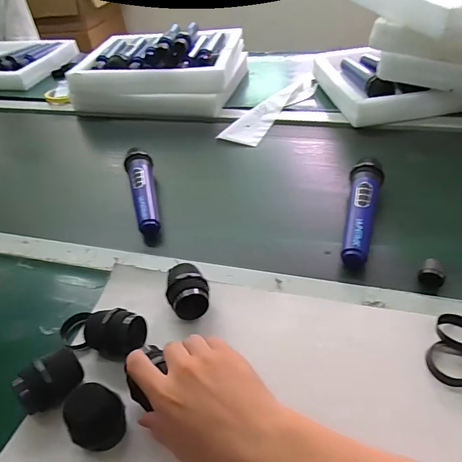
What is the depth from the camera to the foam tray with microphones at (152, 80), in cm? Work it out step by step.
Edges: (68, 71), (244, 76)
Physical size across the line of sight ~ 41.8 cm
Size in pixels = sqrt((244 - 68)**2 + (76 - 71)**2) = 176 px
Focal length ~ 390 px
Distance from the camera = focal length * physical size / size in pixels = 390 * 41.8 / 176 = 92.6 cm
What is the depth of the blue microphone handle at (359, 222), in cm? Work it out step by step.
Edges: (369, 159), (356, 271)
Physical size across the line of sight ~ 15.4 cm
Size in pixels = sqrt((369 - 356)**2 + (271 - 159)**2) = 113 px
Distance from the camera = focal length * physical size / size in pixels = 390 * 15.4 / 113 = 53.2 cm
